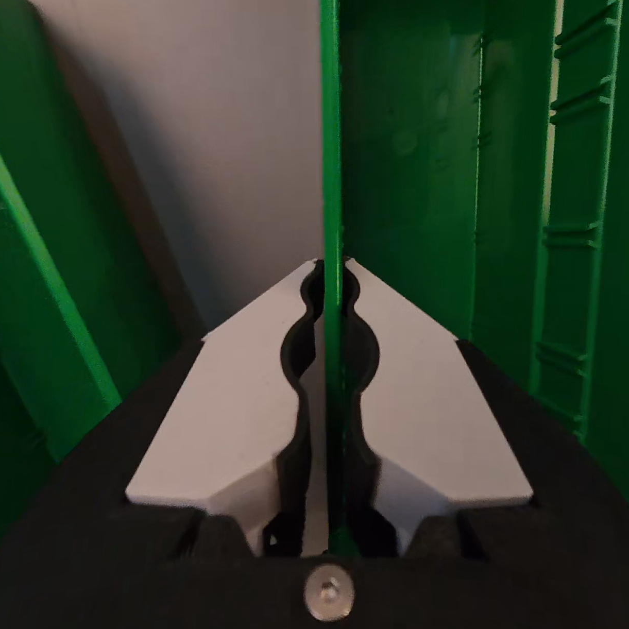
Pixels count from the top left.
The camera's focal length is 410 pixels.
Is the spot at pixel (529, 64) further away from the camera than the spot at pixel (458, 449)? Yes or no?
yes

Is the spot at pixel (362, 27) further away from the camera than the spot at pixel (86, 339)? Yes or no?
yes

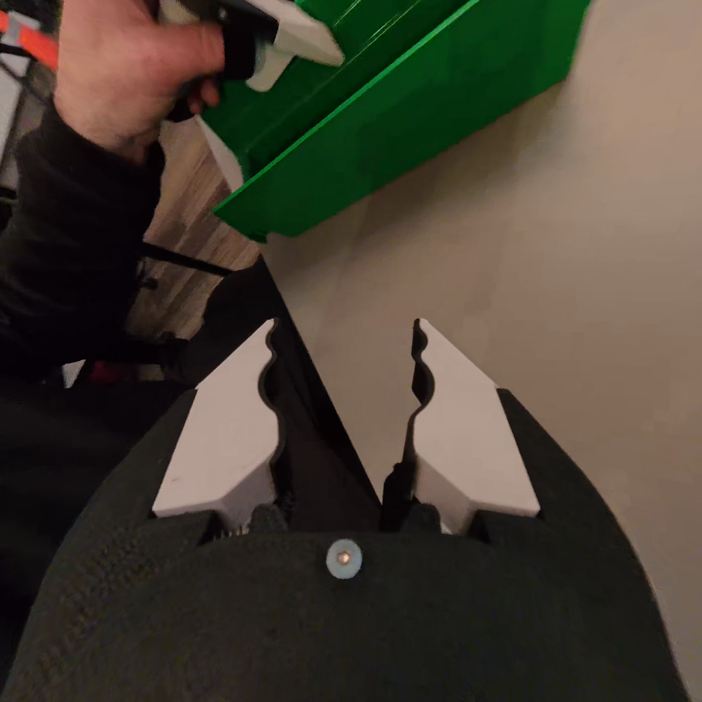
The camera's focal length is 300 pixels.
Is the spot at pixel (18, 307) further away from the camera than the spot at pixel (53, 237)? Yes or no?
yes

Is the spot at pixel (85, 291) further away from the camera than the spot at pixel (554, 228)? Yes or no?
yes

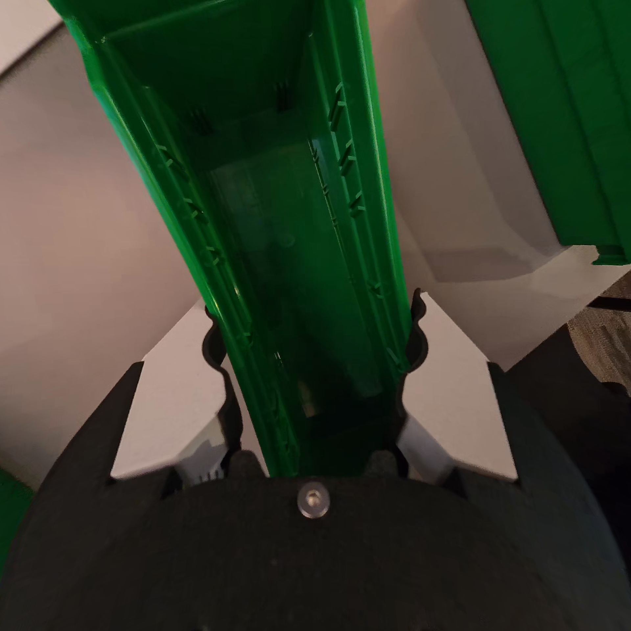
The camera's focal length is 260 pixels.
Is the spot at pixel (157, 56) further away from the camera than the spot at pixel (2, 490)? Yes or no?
no

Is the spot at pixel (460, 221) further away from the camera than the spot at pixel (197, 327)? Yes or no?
yes

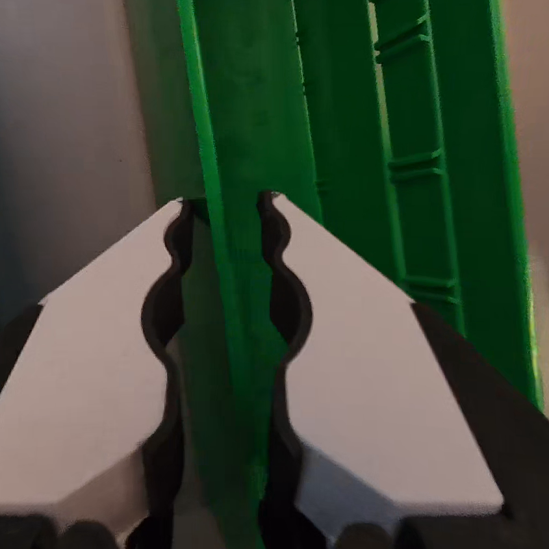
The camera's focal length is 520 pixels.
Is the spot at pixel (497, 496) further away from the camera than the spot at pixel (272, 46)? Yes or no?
no

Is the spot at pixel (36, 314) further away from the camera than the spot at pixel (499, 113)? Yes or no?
no

